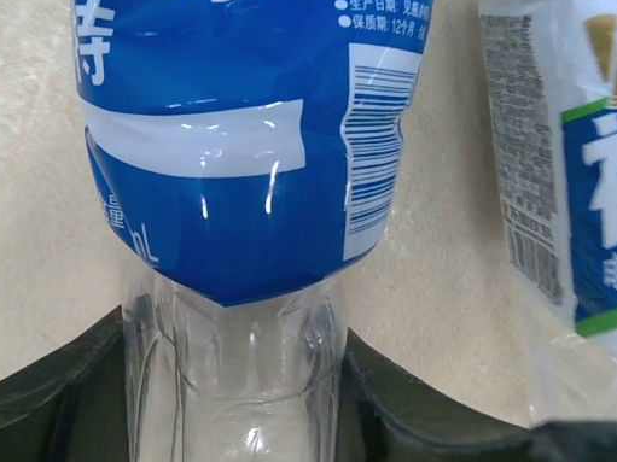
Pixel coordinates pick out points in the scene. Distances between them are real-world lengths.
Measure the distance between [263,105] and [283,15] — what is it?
0.013 metres

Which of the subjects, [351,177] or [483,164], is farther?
[483,164]

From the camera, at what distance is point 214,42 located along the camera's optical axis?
0.233ft

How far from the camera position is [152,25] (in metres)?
0.070

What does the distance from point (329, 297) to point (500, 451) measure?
5.04 inches

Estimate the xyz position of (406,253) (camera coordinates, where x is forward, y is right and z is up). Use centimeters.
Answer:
(16.4, 2.9, -0.7)

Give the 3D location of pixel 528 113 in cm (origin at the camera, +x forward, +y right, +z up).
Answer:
(10.5, 4.2, 2.3)

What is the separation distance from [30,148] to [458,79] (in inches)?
4.73

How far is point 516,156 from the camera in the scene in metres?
0.114

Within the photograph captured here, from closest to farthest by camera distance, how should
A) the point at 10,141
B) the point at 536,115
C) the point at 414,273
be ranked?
the point at 536,115 < the point at 10,141 < the point at 414,273

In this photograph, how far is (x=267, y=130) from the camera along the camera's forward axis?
73 mm

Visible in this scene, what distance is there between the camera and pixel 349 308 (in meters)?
0.170

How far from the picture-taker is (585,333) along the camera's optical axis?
115mm

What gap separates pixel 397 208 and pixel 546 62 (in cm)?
6.8

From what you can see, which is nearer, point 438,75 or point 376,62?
point 376,62

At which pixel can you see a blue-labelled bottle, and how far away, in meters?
[245, 113], 0.072 meters

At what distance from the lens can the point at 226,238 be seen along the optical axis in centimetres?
7.4

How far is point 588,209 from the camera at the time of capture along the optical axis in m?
0.101
